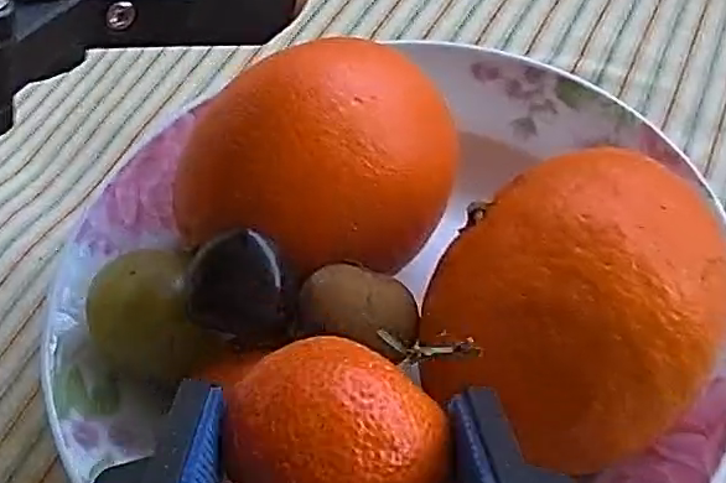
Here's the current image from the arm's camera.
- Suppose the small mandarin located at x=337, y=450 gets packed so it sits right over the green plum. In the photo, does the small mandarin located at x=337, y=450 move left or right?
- Left.
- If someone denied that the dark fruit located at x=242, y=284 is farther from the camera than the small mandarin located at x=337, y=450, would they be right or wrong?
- Wrong.
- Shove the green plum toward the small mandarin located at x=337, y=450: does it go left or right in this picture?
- Right.
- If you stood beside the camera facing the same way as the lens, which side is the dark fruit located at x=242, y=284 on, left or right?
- Left.
